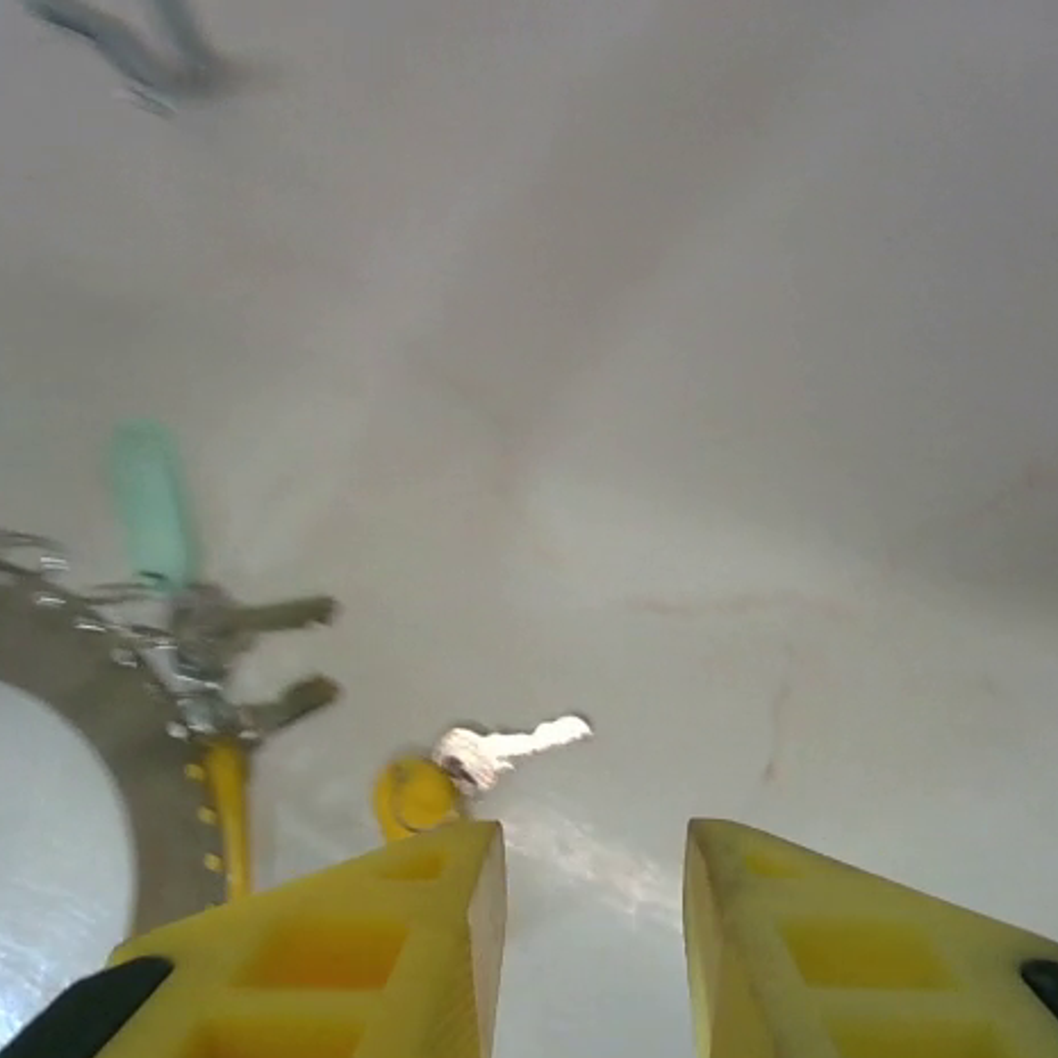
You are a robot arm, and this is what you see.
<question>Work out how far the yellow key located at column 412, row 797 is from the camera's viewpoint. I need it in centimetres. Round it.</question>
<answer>I'd estimate 21 centimetres.</answer>
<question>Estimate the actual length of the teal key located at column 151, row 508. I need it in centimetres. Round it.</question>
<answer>That's around 5 centimetres.</answer>
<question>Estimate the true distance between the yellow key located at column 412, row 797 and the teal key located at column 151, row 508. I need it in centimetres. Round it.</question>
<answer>It comes to 11 centimetres.</answer>
